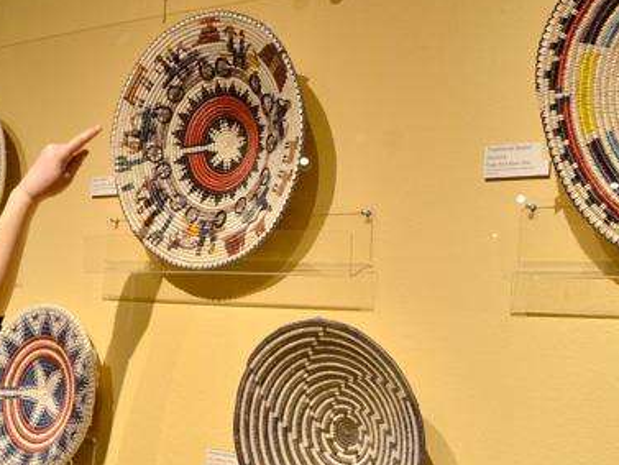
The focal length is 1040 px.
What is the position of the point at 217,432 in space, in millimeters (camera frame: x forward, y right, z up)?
(2070, -184, -401)

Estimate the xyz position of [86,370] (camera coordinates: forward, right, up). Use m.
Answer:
(2.26, -0.49, -0.30)

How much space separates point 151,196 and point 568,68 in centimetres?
94

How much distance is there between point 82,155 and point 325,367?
30.5 inches

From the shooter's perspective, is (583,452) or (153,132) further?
(153,132)

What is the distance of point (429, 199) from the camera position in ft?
6.05

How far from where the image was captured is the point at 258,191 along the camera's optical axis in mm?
2043

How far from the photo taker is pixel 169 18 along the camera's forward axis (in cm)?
234

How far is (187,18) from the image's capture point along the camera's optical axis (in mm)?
2205

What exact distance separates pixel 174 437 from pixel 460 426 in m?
0.67

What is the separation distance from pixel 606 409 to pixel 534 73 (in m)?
0.56

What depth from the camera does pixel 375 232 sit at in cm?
190

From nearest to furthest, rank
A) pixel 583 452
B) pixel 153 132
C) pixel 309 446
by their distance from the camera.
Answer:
1. pixel 583 452
2. pixel 309 446
3. pixel 153 132

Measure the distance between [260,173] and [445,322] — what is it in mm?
502

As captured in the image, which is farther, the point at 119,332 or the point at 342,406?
the point at 119,332

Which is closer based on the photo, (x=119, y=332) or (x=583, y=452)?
(x=583, y=452)

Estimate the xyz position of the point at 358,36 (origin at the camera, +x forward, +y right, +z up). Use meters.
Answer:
(2.01, 0.09, 0.37)

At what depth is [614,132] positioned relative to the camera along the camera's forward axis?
1619mm

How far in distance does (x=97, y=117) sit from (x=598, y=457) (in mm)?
1406

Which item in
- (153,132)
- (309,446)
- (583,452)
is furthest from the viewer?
(153,132)

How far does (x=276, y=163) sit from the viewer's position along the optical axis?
6.63 ft

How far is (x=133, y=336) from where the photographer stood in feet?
7.41

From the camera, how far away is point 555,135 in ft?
5.41
